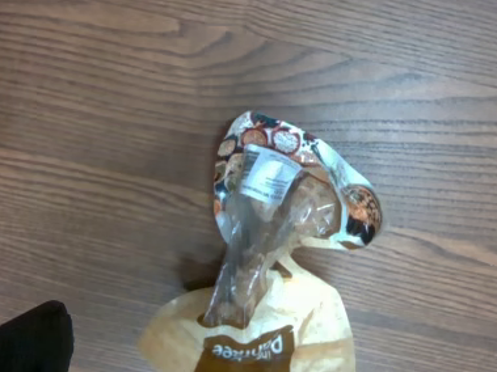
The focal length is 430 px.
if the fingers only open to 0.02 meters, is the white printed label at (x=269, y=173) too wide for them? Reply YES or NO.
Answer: YES
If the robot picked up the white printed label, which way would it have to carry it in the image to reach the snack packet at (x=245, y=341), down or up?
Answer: down
